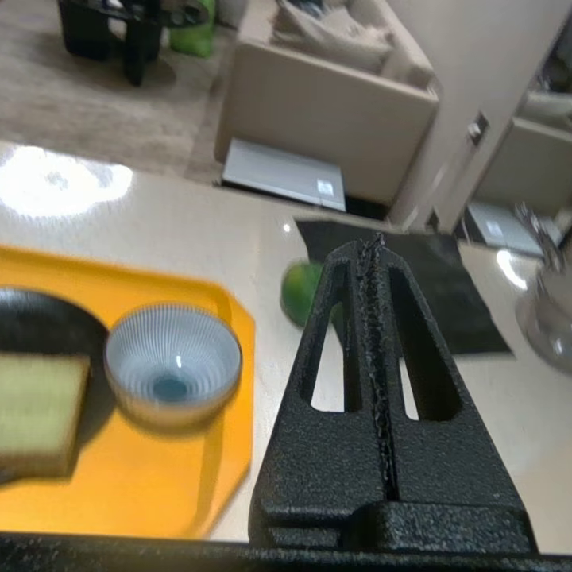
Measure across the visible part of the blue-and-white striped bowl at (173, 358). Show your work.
Physical span ≈ 11.3 cm
Endpoints: (173, 305), (173, 427)
Span in pixels = 427 - 305 = 122 px
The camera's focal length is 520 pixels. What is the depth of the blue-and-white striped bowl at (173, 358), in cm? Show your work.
Depth = focal length * physical span / span in pixels = 520 * 11.3 / 122 = 48.2 cm
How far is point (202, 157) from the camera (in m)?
2.52
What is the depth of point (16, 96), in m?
2.48
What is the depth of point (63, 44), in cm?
309.8
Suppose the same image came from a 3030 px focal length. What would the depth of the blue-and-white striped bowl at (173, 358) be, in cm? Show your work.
Depth = focal length * physical span / span in pixels = 3030 * 11.3 / 122 = 280.6 cm
